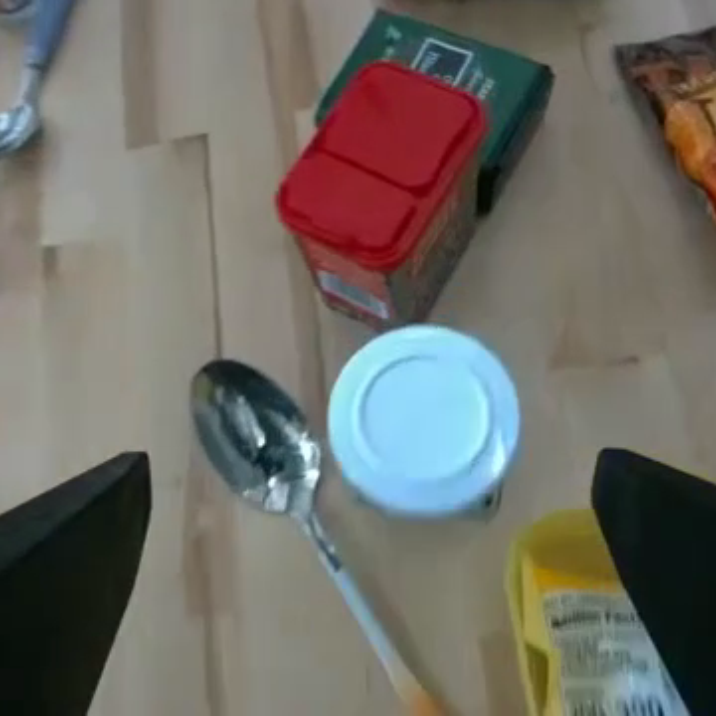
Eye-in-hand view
1. If the white round lid near <422, 404> rolls and bumps the metal spoon near <251, 420>, does the metal spoon near <251, 420> get pushed left or right as the camera sees it?
left
2. In a photo editor, should I drag the white round lid near <422, 404> left or right to bring it horizontally closer to the metal spoon near <251, 420>?
left
